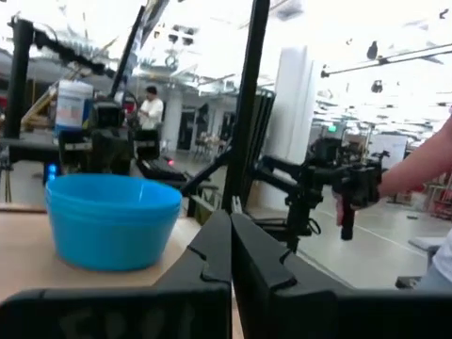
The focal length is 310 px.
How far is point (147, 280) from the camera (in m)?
0.260
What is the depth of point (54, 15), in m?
3.561
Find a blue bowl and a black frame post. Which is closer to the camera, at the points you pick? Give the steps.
Blue bowl: pixel (121, 193), depth ≈ 36.2 cm
Black frame post: pixel (260, 13), depth ≈ 74.3 cm
Comparison: 36.2 < 74.3
Closer to the camera: blue bowl
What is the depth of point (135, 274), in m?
0.266
